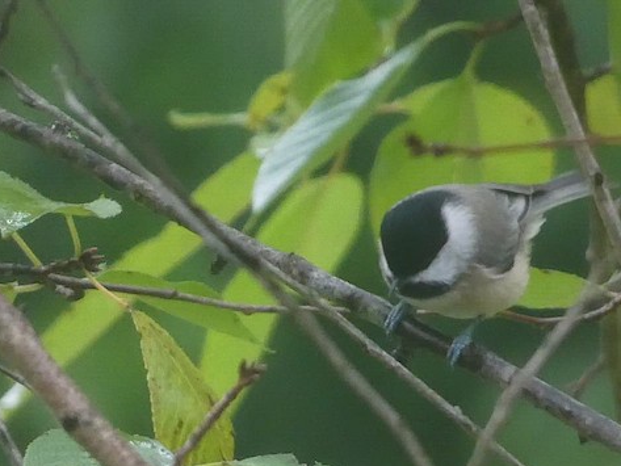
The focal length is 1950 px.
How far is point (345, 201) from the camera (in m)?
0.590
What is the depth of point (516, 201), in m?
0.817
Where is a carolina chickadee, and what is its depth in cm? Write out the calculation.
Pixel: (465, 247)
Edge pixels: (391, 292), (580, 176)
Size in the image = √((580 − 391)² + (292 − 176)²) = 222 px
Physical size ≈ 8.4 cm
Depth = focal length × physical size / size in the image = 1950 × 8.4 / 222 = 73.8 cm
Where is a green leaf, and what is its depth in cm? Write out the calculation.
Pixel: (150, 263)
Edge pixels: (8, 394), (257, 160)
Size in the image = √((257 − 8)² + (394 − 160)²) = 342 px
Physical size ≈ 10.3 cm
Depth = focal length × physical size / size in the image = 1950 × 10.3 / 342 = 58.7 cm
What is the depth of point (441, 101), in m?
0.574
